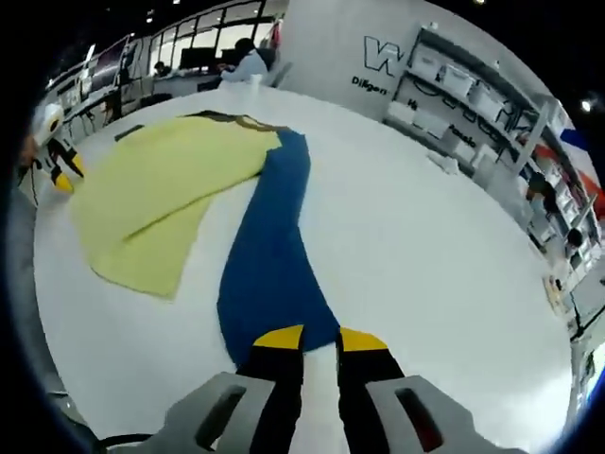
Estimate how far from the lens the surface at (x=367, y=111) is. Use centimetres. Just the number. 210.5
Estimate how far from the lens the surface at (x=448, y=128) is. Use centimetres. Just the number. 173.7
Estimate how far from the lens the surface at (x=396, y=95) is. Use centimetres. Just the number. 182.2
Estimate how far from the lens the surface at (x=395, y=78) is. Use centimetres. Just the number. 166.8
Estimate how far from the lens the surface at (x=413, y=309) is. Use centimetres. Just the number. 17.9
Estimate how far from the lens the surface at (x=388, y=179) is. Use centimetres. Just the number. 36.3
